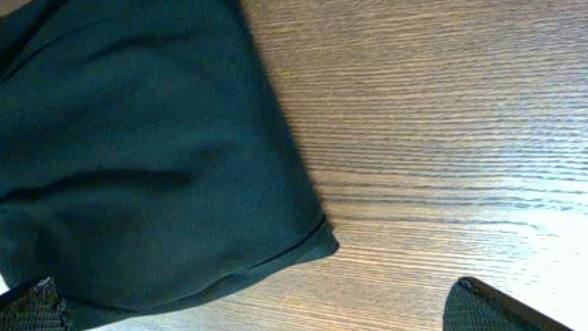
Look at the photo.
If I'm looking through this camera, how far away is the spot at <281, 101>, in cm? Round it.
The spot at <281, 101> sits about 23 centimetres away.
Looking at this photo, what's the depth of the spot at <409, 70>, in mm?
205 millimetres, roughly.
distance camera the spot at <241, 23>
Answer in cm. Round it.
Approximately 21 centimetres.
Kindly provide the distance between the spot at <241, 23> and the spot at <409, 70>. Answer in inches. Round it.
Just about 3 inches.
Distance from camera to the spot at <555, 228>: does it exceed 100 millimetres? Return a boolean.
true
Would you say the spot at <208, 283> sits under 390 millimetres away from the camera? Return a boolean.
true
